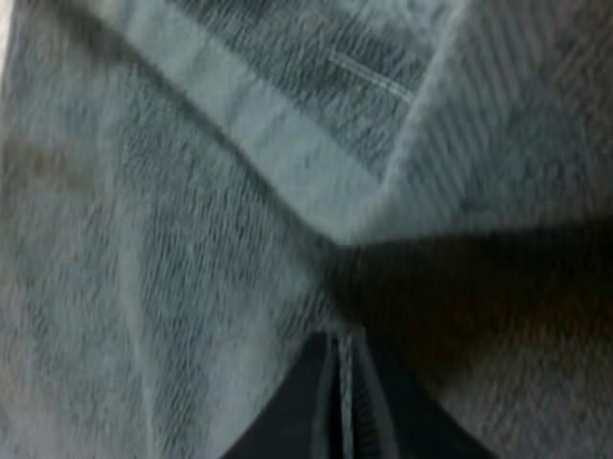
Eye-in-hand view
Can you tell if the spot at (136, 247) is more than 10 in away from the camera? No.
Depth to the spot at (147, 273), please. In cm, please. Roughly 15.8 cm from the viewpoint.
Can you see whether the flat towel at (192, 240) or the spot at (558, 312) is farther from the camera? My answer is the flat towel at (192, 240).
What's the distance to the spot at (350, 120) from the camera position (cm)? Its depth is about 12.8 cm.
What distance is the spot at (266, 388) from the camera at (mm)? 142 mm, roughly.
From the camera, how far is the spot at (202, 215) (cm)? Around 15.0 cm.
